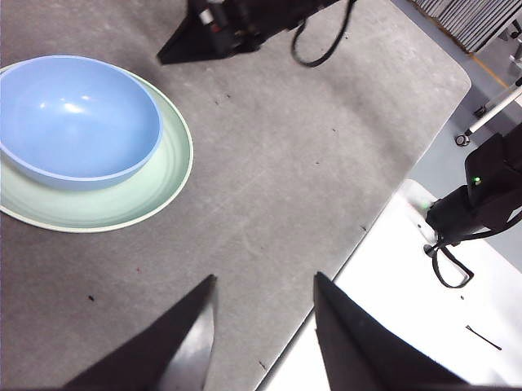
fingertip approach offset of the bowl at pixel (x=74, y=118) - 0.270 metres
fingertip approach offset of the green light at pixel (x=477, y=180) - 0.315 metres
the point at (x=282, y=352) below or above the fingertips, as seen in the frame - below
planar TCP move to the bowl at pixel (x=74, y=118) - left: 0.193 metres, then up: 0.014 metres
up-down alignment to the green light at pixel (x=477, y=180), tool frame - down: 0.066 metres
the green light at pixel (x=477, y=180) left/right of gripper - right
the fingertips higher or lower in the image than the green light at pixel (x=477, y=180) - lower
